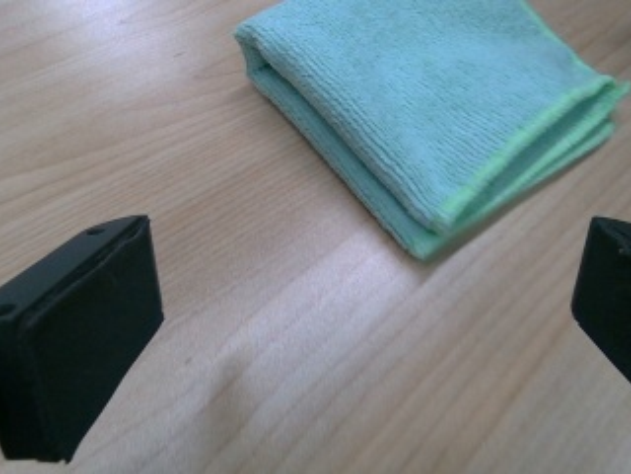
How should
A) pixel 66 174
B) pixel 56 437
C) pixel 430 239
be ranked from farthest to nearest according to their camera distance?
pixel 66 174 > pixel 430 239 > pixel 56 437

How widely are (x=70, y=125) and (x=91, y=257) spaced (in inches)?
5.45

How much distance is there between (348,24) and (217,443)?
163 millimetres

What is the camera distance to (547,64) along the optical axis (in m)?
0.18

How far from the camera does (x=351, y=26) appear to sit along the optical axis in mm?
178

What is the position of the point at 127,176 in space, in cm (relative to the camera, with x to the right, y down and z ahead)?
(-7.3, -2.3, 17.0)

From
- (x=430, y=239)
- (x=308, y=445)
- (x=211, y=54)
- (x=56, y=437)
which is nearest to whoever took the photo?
(x=56, y=437)

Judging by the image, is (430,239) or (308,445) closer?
(308,445)

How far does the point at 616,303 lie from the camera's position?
2.91 inches

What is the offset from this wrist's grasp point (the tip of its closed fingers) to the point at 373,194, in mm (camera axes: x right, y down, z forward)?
(6, -18, 47)

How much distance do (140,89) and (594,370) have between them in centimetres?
20.7

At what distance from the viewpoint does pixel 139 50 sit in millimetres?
205

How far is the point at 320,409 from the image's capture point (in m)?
0.13

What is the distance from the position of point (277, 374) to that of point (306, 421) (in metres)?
0.02

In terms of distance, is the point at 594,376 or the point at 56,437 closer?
the point at 56,437

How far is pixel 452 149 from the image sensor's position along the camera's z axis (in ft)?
0.52

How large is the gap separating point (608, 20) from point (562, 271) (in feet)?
0.53

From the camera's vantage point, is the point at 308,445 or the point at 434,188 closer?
the point at 308,445

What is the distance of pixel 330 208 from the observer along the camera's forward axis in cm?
16.3

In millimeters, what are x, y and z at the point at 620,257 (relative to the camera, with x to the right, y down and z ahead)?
(54, 4, 72)

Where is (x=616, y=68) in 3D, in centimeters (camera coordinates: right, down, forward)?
(14.9, -8.4, 20.2)

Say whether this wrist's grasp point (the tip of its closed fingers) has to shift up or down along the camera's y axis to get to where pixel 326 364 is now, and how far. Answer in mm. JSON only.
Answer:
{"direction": "down", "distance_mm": 38}

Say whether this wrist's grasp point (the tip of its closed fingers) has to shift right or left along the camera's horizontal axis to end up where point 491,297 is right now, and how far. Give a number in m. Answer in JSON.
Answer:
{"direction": "right", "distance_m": 0.045}

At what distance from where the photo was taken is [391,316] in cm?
14.2

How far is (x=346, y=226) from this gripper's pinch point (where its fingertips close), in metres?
0.05

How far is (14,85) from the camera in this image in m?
0.19

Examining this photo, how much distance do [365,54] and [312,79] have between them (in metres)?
0.03
